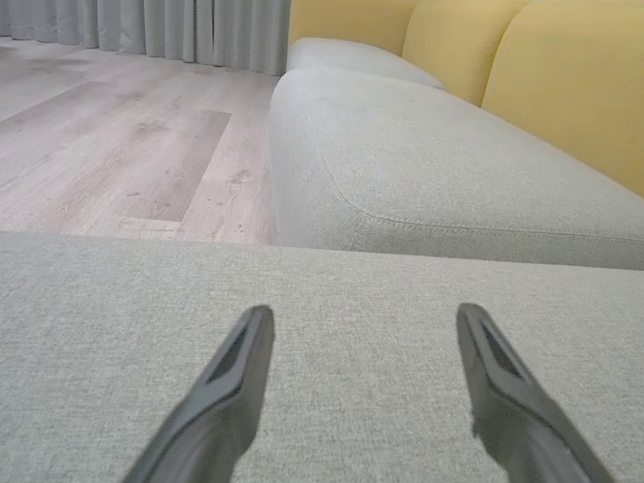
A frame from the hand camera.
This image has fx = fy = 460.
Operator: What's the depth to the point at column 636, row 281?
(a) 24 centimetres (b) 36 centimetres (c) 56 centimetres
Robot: b
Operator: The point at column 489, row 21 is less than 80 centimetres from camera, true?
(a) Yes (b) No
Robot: b
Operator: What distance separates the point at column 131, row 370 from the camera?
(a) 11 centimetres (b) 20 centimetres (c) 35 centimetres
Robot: b
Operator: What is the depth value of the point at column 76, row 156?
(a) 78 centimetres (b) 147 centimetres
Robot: b
